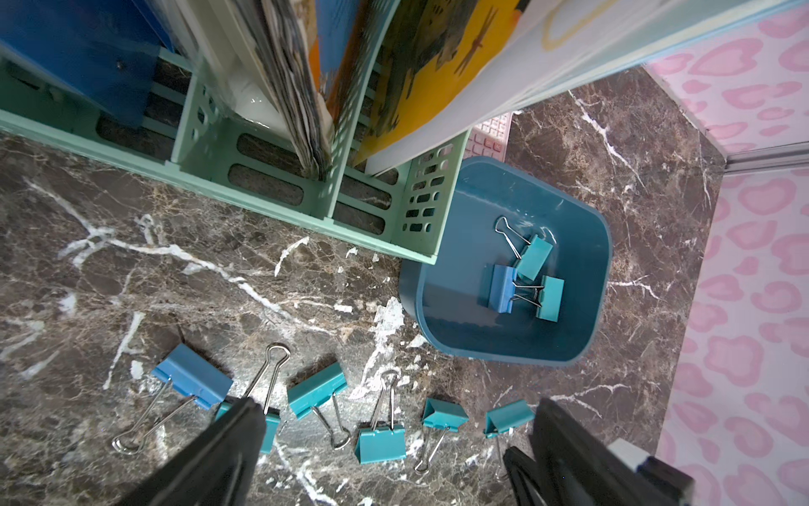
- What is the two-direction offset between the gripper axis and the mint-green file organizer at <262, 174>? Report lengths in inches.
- It's 4.3 inches to the left and 1.4 inches up in the gripper's frame.
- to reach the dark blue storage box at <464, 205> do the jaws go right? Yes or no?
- Yes.
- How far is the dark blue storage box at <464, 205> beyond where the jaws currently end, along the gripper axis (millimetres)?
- About 243 millimetres.
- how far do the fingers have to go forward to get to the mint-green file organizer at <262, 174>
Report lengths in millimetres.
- Around 175 millimetres forward.
